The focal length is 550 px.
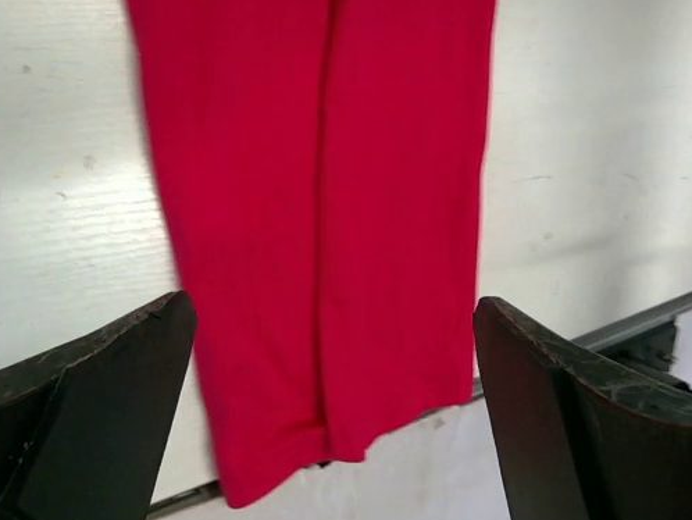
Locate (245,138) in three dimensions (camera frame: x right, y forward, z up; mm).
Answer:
(-52, 280, 63)

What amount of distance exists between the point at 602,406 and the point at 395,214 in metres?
0.272

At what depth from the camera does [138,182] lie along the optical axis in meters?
0.265

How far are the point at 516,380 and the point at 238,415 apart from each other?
246 mm

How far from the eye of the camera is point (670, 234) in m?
0.526

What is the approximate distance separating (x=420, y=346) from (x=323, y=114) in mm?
180

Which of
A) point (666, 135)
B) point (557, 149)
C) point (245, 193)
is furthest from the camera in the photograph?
point (666, 135)

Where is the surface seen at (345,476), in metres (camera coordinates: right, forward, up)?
(0.000, 0.394, -0.155)

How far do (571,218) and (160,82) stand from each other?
335 mm

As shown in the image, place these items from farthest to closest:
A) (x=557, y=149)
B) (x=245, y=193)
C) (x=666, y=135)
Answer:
(x=666, y=135)
(x=557, y=149)
(x=245, y=193)

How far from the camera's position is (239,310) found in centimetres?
30.5

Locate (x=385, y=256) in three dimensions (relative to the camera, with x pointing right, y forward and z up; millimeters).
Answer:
(25, 347, 2)

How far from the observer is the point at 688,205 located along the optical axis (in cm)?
52.7

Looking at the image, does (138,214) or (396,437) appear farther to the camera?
(396,437)

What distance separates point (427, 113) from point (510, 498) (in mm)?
257

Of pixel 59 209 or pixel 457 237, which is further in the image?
pixel 457 237

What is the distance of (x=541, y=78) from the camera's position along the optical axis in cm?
37.8

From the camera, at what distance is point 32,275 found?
0.835 ft

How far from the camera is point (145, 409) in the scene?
0.120 metres

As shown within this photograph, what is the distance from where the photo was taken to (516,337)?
4.45 inches

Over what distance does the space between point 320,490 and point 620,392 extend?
34.2cm

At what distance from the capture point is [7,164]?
23.6cm

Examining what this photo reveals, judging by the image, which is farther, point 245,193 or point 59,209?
point 245,193
